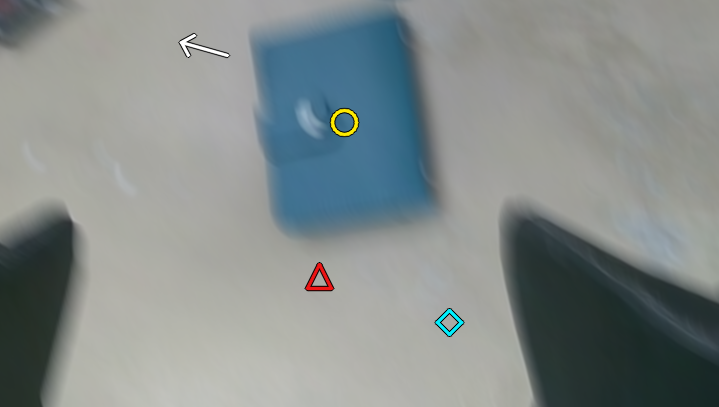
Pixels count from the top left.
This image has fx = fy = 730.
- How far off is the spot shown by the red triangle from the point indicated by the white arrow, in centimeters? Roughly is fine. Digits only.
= 16
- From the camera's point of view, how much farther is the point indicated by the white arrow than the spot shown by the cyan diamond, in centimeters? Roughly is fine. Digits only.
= 6
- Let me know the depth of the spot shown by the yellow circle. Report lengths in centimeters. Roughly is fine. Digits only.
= 36
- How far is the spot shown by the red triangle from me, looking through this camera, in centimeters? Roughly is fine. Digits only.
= 38
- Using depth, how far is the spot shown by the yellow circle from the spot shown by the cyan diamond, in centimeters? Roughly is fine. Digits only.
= 11
